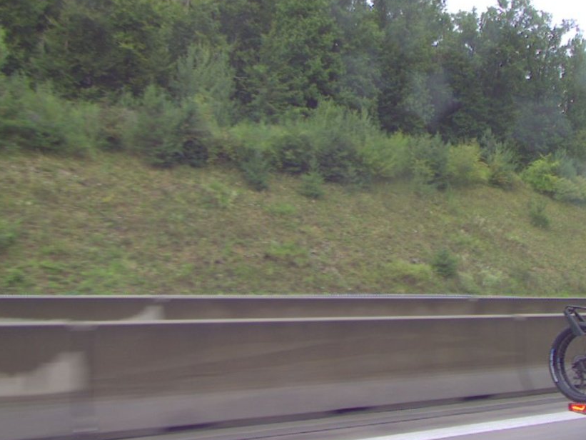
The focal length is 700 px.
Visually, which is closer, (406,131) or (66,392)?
(66,392)

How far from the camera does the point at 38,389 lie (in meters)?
5.95

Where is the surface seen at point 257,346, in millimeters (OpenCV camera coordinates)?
(-382, 1270, 7262)

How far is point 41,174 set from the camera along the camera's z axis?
3409 cm

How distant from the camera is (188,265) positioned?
32677mm

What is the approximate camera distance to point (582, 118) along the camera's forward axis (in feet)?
16.0

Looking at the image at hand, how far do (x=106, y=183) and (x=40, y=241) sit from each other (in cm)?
662

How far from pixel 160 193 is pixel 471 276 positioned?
1940 cm

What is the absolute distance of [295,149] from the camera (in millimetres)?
46913

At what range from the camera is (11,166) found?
112ft

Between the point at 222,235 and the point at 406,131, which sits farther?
the point at 406,131

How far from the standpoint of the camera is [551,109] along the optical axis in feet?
16.6

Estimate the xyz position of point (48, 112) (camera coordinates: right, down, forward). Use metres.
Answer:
(-13.09, -5.49, 37.29)

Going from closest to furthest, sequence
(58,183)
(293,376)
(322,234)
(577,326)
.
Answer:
(577,326) → (293,376) → (58,183) → (322,234)

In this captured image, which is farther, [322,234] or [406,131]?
[406,131]

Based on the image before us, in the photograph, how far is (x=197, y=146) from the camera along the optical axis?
4279cm

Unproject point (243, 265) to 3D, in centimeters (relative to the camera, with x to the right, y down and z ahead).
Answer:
(-252, 216, 3459)

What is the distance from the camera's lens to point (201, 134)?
140 ft

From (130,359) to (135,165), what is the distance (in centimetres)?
3359

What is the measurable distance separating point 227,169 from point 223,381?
36.2 meters

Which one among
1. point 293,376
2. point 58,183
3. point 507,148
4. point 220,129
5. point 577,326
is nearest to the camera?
point 577,326

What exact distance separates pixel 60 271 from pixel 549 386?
26537 millimetres

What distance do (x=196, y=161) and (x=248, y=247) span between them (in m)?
8.88
